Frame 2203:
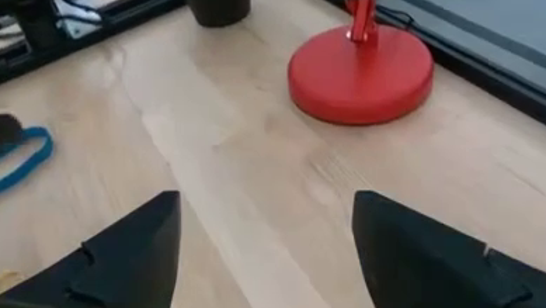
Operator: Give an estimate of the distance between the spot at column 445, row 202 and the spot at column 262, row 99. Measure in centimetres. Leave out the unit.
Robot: 21.2
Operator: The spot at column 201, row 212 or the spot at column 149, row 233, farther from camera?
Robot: spot at column 201, row 212
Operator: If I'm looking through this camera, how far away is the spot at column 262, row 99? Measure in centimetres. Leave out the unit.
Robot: 49.2
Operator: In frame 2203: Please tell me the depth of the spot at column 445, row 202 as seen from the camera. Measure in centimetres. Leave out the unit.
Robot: 37.2
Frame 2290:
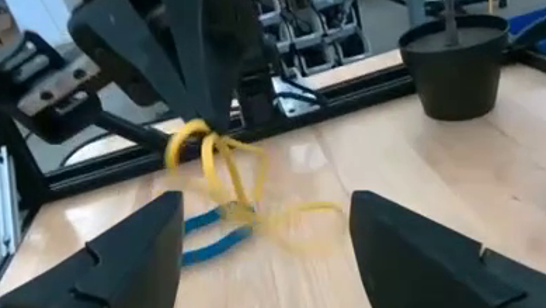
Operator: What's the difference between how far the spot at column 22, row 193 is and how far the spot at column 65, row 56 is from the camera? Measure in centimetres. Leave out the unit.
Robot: 42.3
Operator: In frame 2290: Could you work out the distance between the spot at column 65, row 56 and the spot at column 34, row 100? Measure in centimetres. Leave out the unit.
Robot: 2.6
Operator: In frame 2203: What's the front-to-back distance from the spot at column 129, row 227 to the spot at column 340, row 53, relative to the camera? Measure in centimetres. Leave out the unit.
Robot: 40.0
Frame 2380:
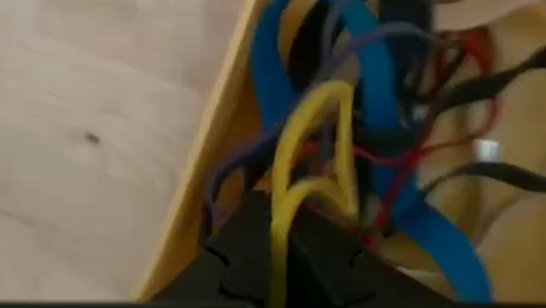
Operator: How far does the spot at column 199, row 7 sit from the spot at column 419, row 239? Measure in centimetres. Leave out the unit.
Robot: 11.6
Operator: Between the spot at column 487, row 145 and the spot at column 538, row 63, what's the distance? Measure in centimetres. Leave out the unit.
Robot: 3.3
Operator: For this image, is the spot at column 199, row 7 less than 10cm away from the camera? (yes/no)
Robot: No.
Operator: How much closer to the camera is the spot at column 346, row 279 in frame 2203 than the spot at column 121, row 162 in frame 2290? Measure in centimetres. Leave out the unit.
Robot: 33.4
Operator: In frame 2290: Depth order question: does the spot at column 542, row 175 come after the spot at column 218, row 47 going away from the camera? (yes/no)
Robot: Yes.
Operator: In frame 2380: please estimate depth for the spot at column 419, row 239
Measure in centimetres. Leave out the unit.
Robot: 15.4
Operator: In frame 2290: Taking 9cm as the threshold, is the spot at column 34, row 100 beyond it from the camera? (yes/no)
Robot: Yes.
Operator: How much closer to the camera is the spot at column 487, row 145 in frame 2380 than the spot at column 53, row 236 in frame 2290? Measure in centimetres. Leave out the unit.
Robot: 38.6
